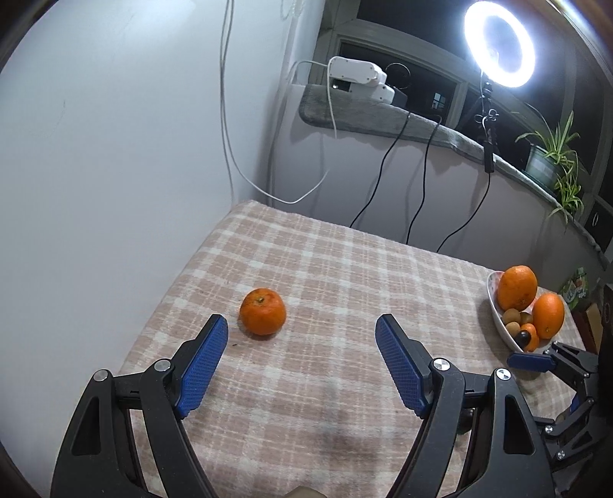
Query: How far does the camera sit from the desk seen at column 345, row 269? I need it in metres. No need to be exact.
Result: 0.27 metres or so.
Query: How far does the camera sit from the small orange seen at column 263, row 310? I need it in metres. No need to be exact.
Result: 0.18 metres or so.
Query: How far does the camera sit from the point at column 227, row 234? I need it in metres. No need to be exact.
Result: 0.28 metres or so.
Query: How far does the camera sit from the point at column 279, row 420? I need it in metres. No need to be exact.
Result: 0.14 metres or so.
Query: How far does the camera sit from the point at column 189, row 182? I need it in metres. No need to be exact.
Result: 0.20 metres or so.
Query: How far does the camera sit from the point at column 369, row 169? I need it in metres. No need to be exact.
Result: 0.45 metres or so.
